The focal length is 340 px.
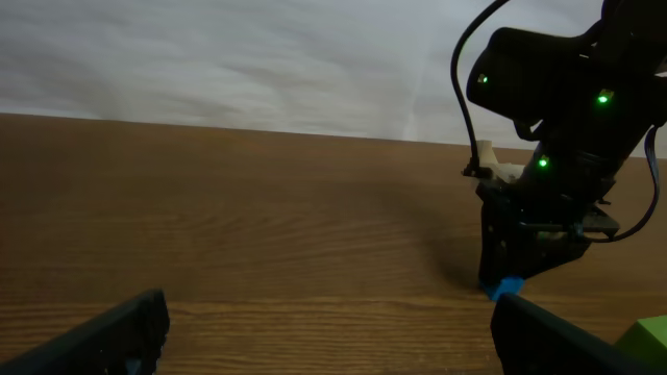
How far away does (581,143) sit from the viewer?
0.236 meters

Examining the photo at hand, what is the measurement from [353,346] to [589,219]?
21.8 cm

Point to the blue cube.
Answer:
(504,289)

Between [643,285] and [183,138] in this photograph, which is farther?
[183,138]

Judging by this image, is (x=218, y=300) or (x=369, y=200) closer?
(x=218, y=300)

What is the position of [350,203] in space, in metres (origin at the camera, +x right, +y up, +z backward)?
(0.034, -0.021, -0.461)

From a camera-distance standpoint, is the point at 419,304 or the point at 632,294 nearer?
the point at 419,304

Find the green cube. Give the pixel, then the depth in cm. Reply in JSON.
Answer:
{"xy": [649, 339], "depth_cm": 21.5}

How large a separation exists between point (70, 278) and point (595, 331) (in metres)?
0.496

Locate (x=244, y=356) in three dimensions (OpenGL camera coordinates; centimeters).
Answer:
(-6.4, -13.1, -26.2)

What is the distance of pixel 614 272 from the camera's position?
40.7cm

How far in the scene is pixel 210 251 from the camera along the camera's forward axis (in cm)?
35.2

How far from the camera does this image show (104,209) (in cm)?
38.5

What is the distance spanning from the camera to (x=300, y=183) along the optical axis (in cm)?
48.7

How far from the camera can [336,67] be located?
1.904 feet

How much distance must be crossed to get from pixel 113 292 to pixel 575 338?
0.335m

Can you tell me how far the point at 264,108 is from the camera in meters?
0.606

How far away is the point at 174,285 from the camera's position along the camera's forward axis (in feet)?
1.013

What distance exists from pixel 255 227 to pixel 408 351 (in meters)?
0.207
